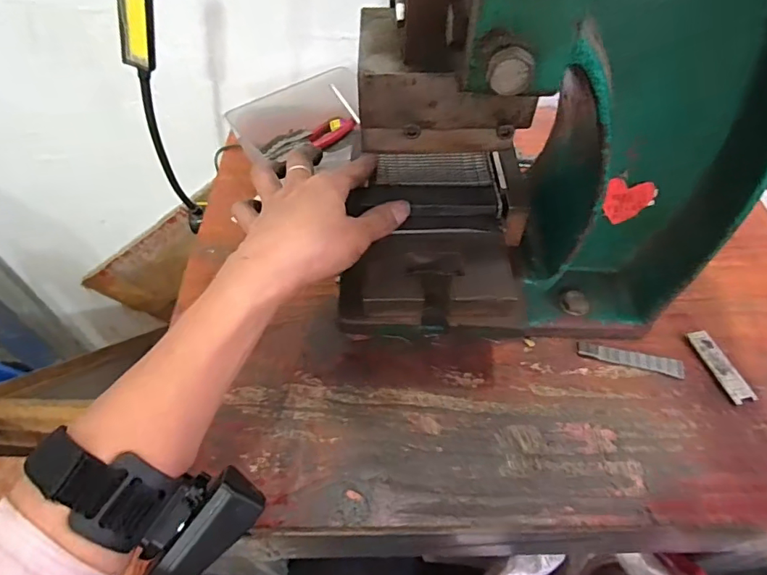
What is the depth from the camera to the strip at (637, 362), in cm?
40.1
